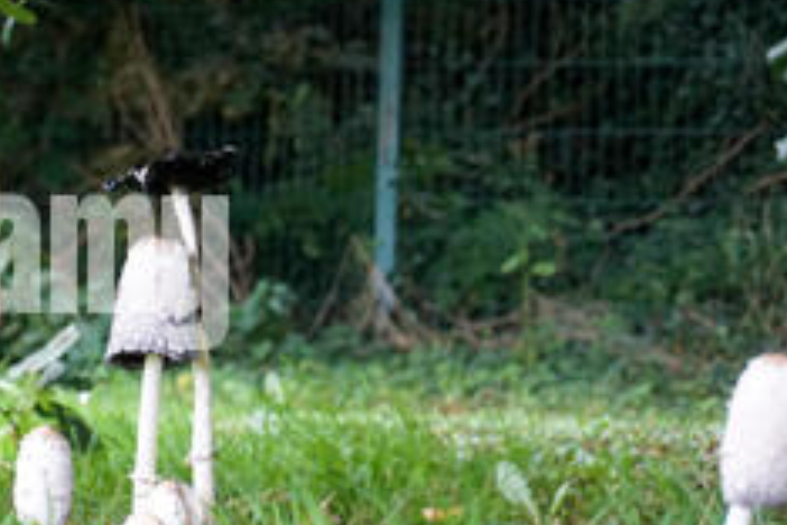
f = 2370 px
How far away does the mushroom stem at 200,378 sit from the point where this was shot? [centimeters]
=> 141.5 centimeters
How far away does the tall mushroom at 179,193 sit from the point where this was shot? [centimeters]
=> 140.0 centimeters
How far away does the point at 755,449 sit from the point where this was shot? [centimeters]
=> 122.0 centimeters
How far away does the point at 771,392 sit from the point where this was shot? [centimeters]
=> 121.4 centimeters
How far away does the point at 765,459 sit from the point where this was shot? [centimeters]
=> 121.8 centimeters
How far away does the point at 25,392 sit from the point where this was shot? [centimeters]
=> 158.3 centimeters
